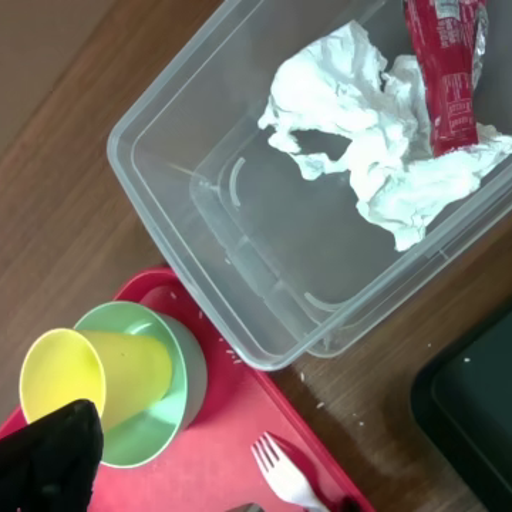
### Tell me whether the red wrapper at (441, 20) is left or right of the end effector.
Right

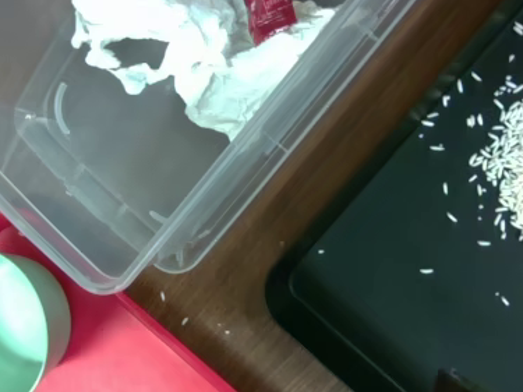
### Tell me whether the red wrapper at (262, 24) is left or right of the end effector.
Right

